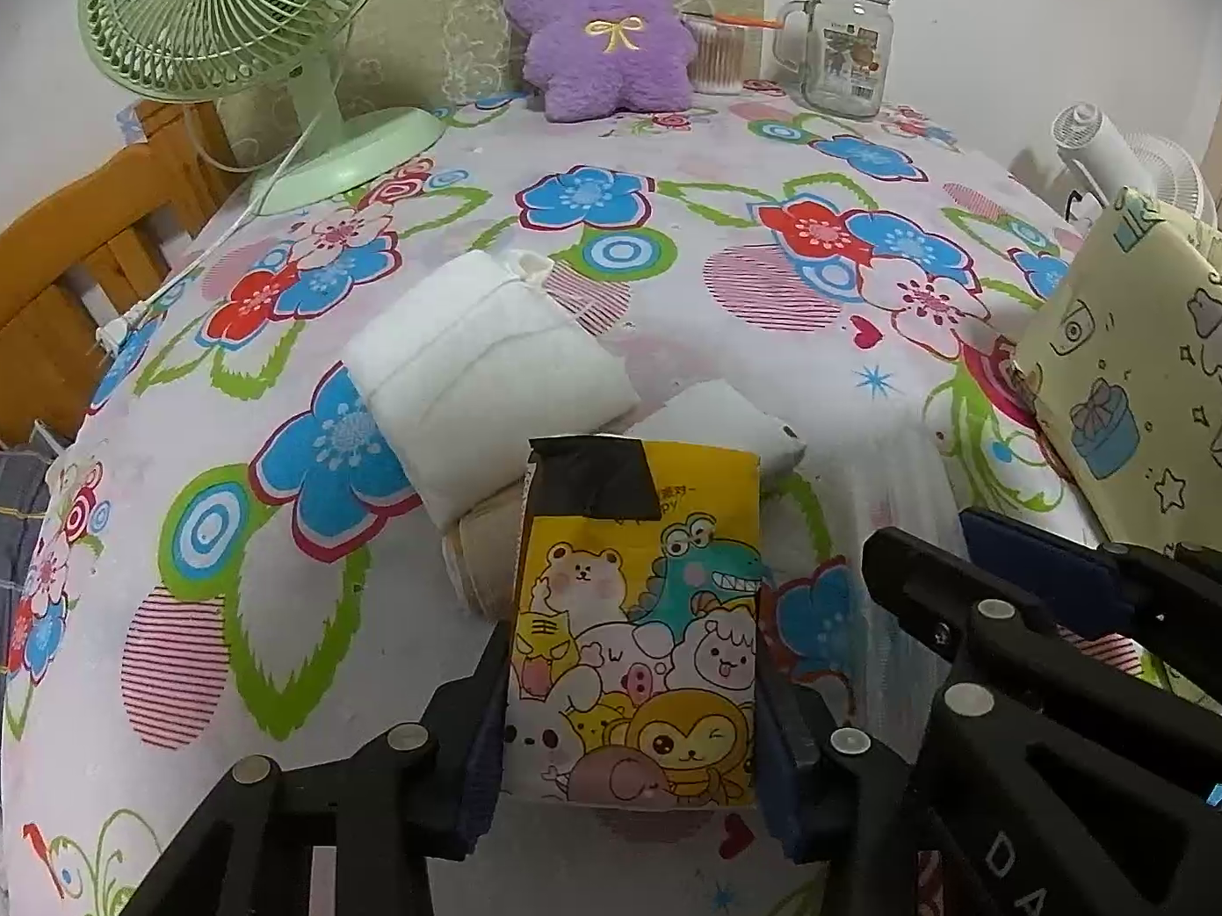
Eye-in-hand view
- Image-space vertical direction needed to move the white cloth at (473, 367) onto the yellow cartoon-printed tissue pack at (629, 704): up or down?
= down
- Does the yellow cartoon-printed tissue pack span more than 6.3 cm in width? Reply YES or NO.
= NO
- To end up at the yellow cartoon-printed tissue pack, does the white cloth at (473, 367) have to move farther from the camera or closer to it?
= closer
